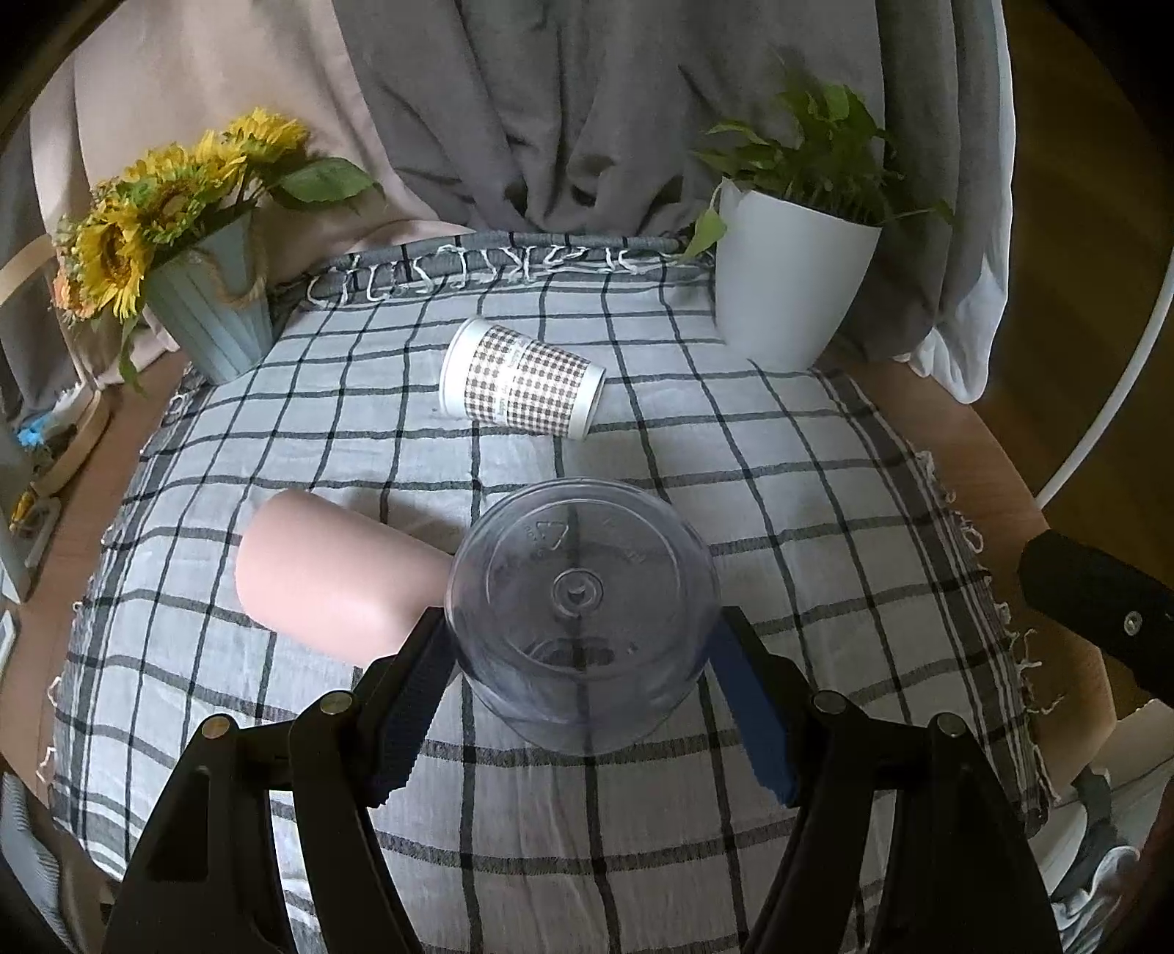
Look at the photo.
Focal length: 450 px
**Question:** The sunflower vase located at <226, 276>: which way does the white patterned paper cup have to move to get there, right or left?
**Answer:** left

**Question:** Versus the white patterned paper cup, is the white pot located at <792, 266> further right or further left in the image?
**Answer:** right

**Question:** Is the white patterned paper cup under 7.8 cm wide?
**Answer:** yes

